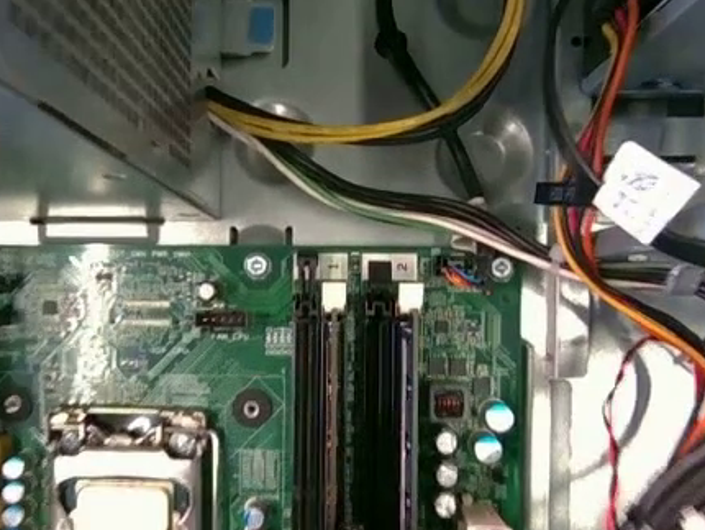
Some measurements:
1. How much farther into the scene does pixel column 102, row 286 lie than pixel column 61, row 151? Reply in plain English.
With pixel column 61, row 151 set to zero depth, pixel column 102, row 286 sits at 3.4 inches.
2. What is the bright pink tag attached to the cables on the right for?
The tag on the cables at the right is white, not pink, and what it is for can't be told from the photo.
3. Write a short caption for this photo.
The inside of a desktop computer, with its circuit board, memory slots and bundles of coloured cables.
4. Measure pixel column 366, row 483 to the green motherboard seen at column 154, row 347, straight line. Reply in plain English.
The real-world distance between pixel column 366, row 483 and the green motherboard seen at column 154, row 347 is approximately 2.9 inches.
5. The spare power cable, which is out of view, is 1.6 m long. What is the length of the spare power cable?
The spare power cable is 1.6 m long.
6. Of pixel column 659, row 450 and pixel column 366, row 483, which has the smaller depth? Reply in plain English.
Comparing how far pixel column 659, row 450 and pixel column 366, row 483 are from the camera, the nearer is pixel column 366, row 483.
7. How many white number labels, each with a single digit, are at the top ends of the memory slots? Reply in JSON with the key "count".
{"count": 2}
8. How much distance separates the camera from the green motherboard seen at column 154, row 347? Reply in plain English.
The distance from the camera to the green motherboard seen at column 154, row 347 is 7.6 inches.
